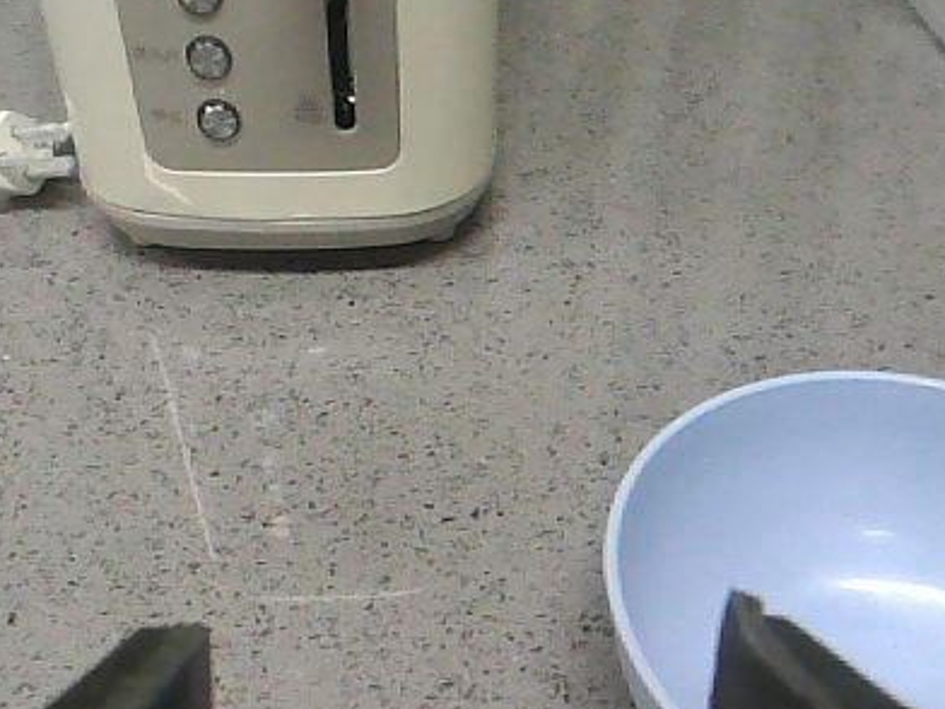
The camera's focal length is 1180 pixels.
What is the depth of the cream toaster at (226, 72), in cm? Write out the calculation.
True size: about 13.9 cm
Edges: (59, 72), (492, 72)
Size in pixels = 492 - 59 = 433 px
Distance from the camera = focal length * true size / size in pixels = 1180 * 13.9 / 433 = 37.9 cm
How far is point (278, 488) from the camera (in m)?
0.344
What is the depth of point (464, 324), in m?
0.401
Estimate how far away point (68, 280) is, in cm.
42.1
